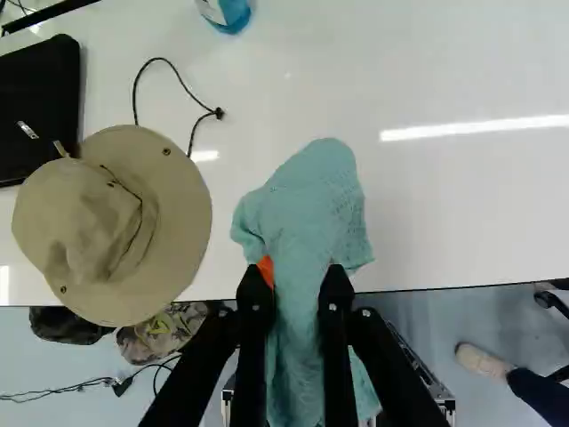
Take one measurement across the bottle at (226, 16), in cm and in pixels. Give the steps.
True size ≈ 7.4 cm
Edge pixels: (204, 16), (250, 16)
Size in the image = 250 - 204 = 46 px
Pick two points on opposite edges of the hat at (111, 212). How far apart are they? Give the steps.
True size ≈ 24.3 cm
Edge pixels: (70, 157), (176, 296)
Size in the image = √((176 - 70)² + (296 - 157)²) = 175 px
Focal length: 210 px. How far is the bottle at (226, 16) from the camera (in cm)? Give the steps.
Distance = focal length × true size / size in the image = 210 × 7.4 / 46 = 33.8 cm
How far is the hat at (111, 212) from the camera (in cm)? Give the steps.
Distance = focal length × true size / size in the image = 210 × 24.3 / 175 = 29.2 cm
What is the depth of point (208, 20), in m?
0.345
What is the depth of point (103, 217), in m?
0.266
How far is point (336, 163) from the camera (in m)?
0.133
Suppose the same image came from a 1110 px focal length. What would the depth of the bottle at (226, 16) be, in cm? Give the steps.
Distance = focal length × true size / size in the image = 1110 × 7.4 / 46 = 178.6 cm
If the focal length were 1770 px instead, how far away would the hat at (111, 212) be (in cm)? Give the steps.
Distance = focal length × true size / size in the image = 1770 × 24.3 / 175 = 245.8 cm
